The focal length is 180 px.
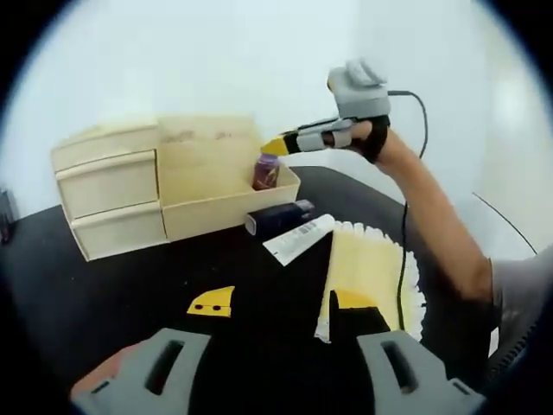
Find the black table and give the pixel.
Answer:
(113,285)

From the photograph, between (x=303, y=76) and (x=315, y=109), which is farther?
(x=315, y=109)

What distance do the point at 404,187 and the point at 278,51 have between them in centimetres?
43.4

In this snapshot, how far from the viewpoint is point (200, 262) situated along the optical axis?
19.1 cm

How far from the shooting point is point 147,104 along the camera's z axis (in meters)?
0.25

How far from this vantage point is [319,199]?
0.40 meters

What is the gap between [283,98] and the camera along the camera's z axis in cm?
43.7

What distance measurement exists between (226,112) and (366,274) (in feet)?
1.36

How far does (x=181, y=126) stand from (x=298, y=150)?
20.0cm

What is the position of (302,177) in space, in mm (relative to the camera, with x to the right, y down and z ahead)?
(66, -86, 511)

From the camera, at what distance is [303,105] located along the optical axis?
1.596 ft

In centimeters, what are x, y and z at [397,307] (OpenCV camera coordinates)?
(13.4, 11.2, 15.3)

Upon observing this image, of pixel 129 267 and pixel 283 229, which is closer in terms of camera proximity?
pixel 129 267

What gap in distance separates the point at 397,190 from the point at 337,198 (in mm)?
255

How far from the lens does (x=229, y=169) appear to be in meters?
0.30

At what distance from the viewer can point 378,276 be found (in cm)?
19.6

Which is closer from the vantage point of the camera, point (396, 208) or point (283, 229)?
point (283, 229)

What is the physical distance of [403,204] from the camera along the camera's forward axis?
0.49m
